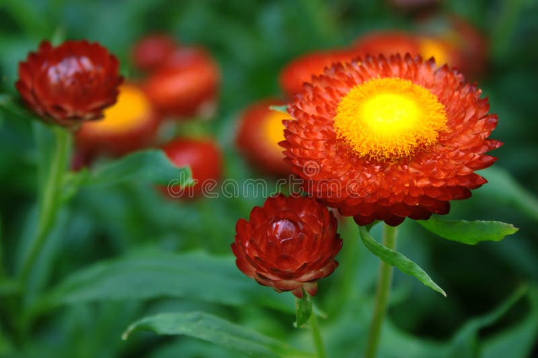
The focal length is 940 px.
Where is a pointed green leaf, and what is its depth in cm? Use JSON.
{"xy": [140, 170], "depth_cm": 24.8}
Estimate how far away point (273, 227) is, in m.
0.200
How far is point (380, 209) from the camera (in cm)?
20.0
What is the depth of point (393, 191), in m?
0.200
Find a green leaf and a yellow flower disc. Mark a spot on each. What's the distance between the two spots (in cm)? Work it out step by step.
Green leaf: pixel (165, 282), depth ≈ 25.7 cm
Yellow flower disc: pixel (389, 117), depth ≈ 21.2 cm
Offset in the image plane ≈ 6.9 cm
Depth offset = 25.7 − 21.2 = 4.5 cm
Distance = √(offset in the image plane² + depth offset²) = √(6.9² + 4.5²) = 8.2 cm
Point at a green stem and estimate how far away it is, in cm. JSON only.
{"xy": [48, 201], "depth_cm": 26.1}
